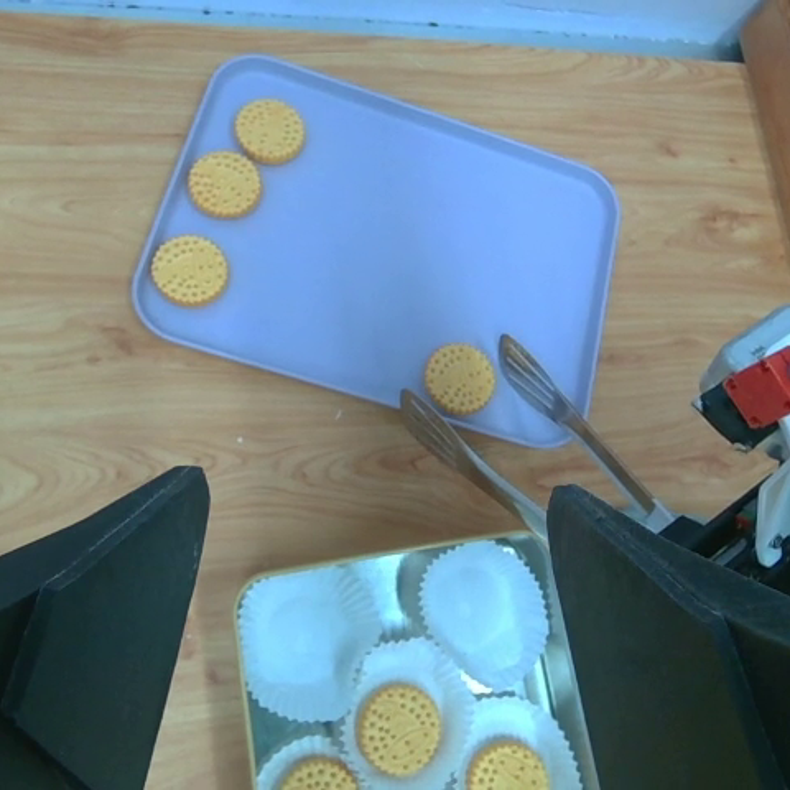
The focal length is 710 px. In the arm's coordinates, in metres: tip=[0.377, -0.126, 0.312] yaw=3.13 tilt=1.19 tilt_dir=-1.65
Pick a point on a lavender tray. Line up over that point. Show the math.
Lavender tray: pixel (410, 216)
Where the gripper would land: (291, 578)
Gap right in the picture ≈ 0.069 m
Gap up in the picture ≈ 0.251 m
Picture right, in the arm's axes = (cos(yaw), sin(yaw)) = (cos(3.13), sin(3.13)) = (-1.000, 0.012)
Picture up, in the arm's axes = (-sin(yaw), cos(yaw)) = (-0.012, -1.000)
Move = gap right × picture right + gap up × picture up = 0.069 × (-1.000, 0.012) + 0.251 × (-0.012, -1.000) = (-0.072, -0.250) m
New position = tip + move = (0.377, -0.126) + (-0.072, -0.250) = (0.305, -0.376) m
Distance to move = √((-0.072)² + (-0.250)²) = 0.260 m
Lined up to begin with (within 0.02 m)? 0.260 ≥ 0.02, so no
